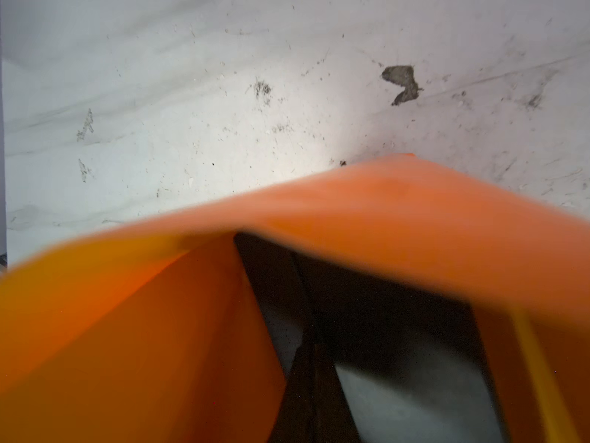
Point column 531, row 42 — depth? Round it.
Approximately 15 cm

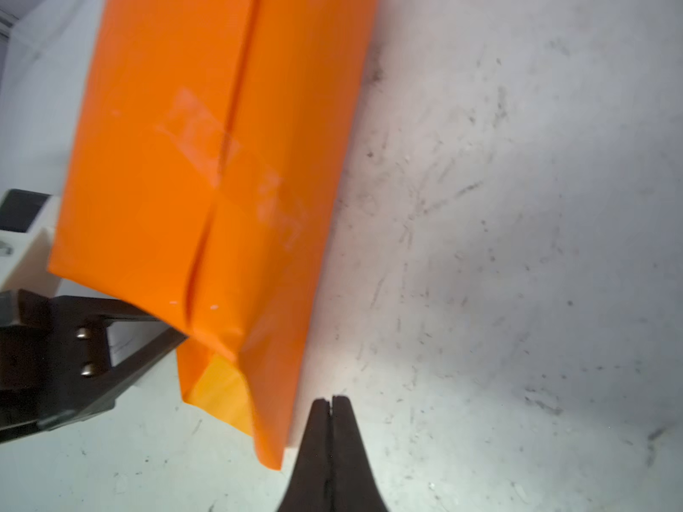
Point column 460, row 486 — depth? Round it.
Approximately 14 cm

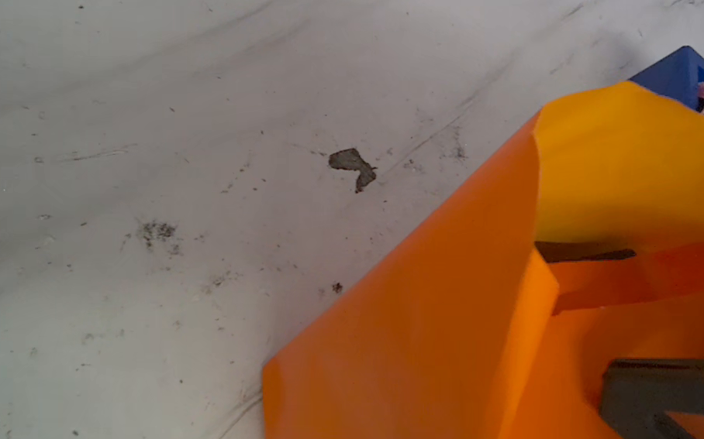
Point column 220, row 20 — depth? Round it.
Approximately 32 cm

